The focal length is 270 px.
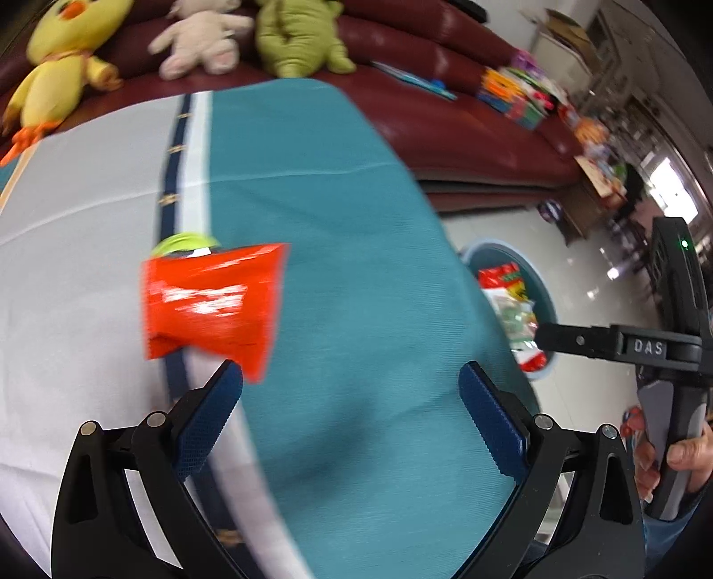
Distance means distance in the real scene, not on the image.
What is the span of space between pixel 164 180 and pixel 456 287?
0.964 ft

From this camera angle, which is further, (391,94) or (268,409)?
(391,94)

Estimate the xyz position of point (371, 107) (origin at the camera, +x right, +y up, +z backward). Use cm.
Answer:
(5.2, 42.3, -53.3)

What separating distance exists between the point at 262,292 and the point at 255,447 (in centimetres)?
9.4

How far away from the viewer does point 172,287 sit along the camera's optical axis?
0.424 feet

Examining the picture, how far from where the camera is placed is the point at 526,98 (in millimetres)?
897

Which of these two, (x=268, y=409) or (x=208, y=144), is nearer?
(x=268, y=409)

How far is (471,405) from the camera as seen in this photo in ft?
0.318

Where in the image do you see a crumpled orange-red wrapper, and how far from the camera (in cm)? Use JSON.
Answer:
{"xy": [214, 307], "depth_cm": 13.6}

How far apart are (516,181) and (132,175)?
111.1cm

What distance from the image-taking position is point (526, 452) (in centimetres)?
5.7

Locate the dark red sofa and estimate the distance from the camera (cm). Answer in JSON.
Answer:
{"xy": [445, 120], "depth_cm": 63.6}

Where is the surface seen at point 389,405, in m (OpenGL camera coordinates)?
(0.027, -0.078, -0.173)

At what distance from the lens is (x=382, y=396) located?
0.175 metres

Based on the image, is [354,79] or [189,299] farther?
[354,79]

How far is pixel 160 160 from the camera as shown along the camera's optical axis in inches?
8.62

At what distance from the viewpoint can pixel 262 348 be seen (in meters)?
0.150

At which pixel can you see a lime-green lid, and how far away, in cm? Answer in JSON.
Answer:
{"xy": [185, 242], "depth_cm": 18.0}

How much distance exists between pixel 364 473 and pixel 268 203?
224mm

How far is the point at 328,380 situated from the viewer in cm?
17.1
